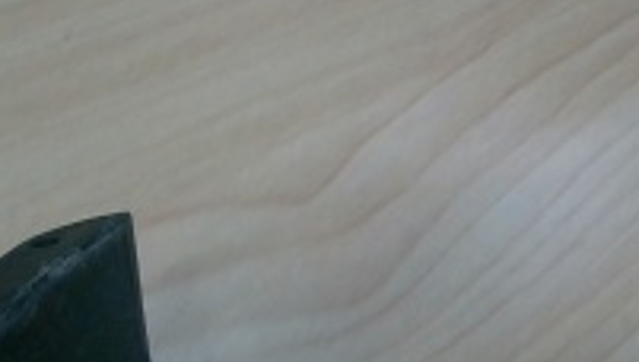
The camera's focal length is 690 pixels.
6 cm — is the point at (351, 360) closer than that to the camera? -> No.
What depth would a depth sensor at the camera report for the point at (577, 306)? Report lengths in cm. -> 12.7
How far is the point at (151, 322) from where the picture was taken? Report lengths in cm. -> 13.3
Along the viewing direction, how far away is the point at (42, 68)? Report lengths in cm. -> 16.9
